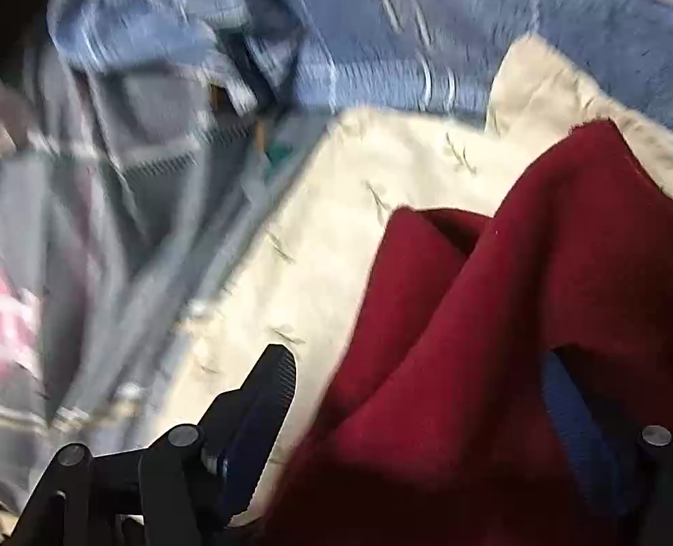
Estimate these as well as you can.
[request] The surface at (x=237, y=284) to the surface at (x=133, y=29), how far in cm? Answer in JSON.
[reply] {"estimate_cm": 20.5}
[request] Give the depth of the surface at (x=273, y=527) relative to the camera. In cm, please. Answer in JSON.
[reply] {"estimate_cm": 11.1}
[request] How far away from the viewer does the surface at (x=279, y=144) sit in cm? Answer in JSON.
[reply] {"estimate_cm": 26.3}
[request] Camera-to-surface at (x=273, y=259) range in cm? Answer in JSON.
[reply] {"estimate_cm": 21.4}
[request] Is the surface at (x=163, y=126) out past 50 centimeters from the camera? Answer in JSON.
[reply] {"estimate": false}
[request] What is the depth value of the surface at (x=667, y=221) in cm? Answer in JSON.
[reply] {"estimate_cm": 9.5}
